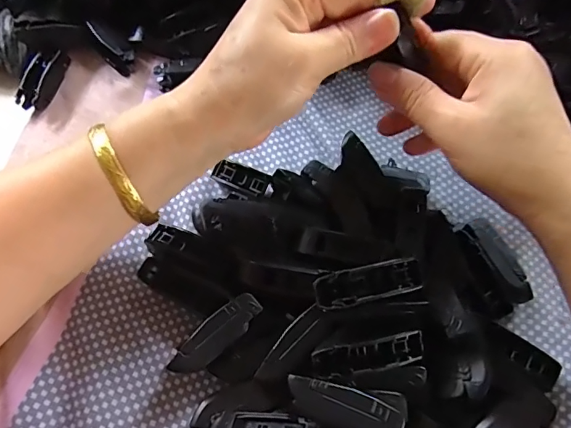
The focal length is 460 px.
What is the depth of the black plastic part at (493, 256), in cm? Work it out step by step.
Edges: (469, 222), (528, 301)
Physical size ≈ 6.1 cm
Size in pixels = √((528 - 469)² + (301 - 222)²) = 99 px
Distance = focal length · physical size / size in pixels = 460 · 6.1 / 99 = 28.3 cm
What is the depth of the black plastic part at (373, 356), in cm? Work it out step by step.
Edges: (312, 367), (423, 346)
Physical size ≈ 5.6 cm
Size in pixels = √((423 - 312)² + (367 - 346)²) = 113 px
Distance = focal length · physical size / size in pixels = 460 · 5.6 / 113 = 22.8 cm
